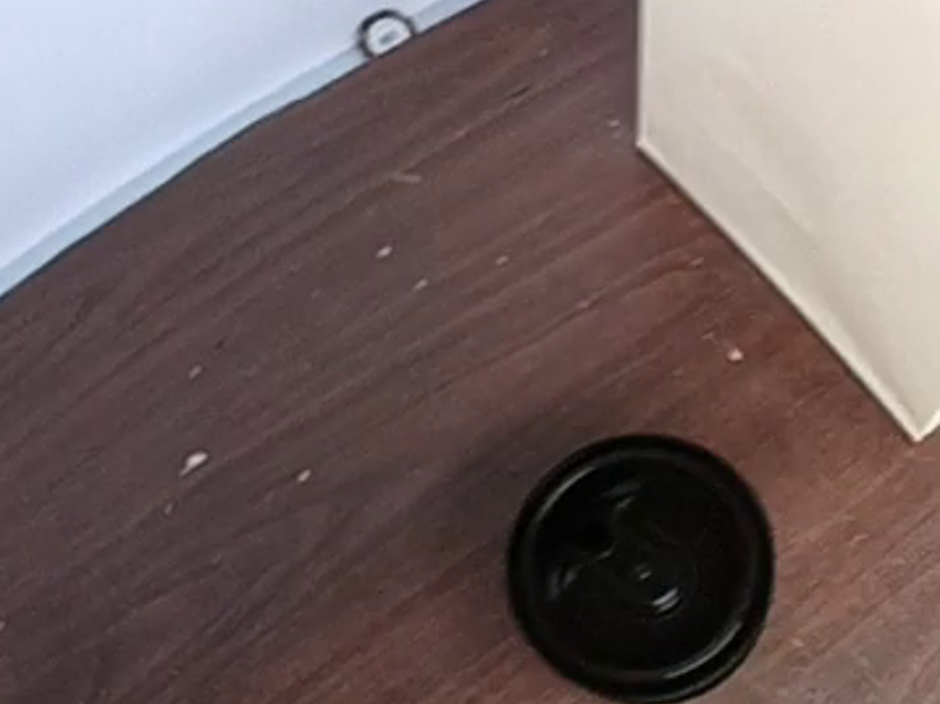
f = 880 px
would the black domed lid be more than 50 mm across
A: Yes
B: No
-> A
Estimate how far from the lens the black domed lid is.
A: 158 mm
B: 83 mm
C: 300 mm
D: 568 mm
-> C
